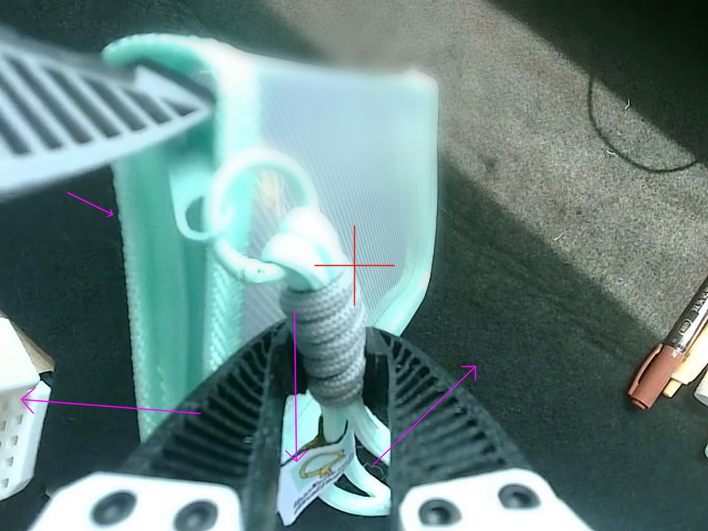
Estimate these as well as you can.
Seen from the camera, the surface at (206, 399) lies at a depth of 100 millimetres.
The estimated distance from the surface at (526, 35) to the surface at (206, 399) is 326 millimetres.
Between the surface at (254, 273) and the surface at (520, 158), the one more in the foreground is the surface at (254, 273).
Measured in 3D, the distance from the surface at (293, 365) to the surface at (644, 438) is 268 millimetres.
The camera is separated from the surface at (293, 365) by 125 millimetres.
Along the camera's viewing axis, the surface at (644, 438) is 301 millimetres out.
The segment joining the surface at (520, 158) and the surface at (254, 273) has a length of 256 millimetres.
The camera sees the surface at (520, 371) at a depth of 303 millimetres.
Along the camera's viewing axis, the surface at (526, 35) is 335 millimetres out.
